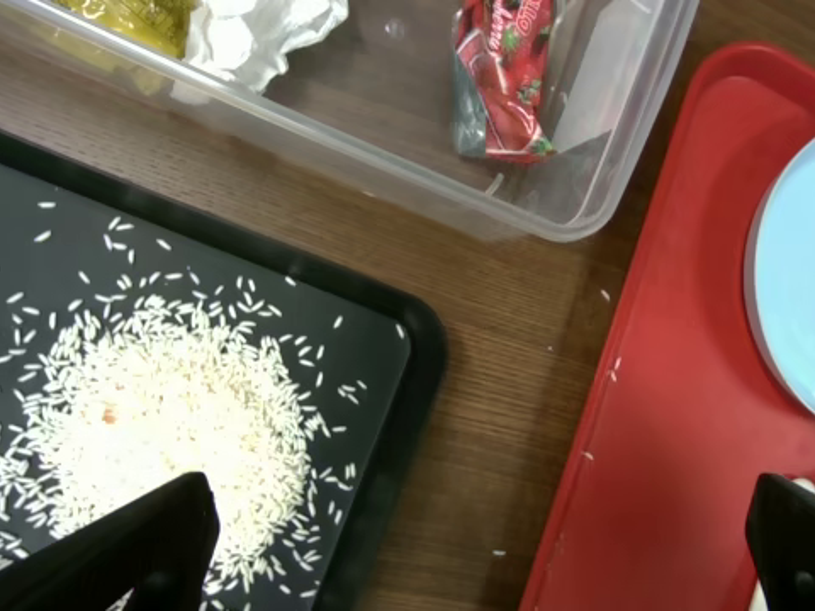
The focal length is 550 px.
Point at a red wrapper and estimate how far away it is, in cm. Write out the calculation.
Pixel: (503, 26)
Endpoints: (455, 81), (542, 81)
Size in the image = 542 - 455 = 87 px
True size ≈ 4.2 cm
Depth = focal length * true size / size in the image = 550 * 4.2 / 87 = 26.6 cm
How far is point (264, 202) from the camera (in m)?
0.248
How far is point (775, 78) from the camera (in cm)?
31.5
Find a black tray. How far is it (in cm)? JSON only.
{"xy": [12, 175], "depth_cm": 22.0}
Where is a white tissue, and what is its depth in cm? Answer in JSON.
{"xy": [245, 33], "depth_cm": 21.2}
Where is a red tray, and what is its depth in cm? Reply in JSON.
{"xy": [691, 425], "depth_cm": 30.3}
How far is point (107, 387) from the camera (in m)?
0.227
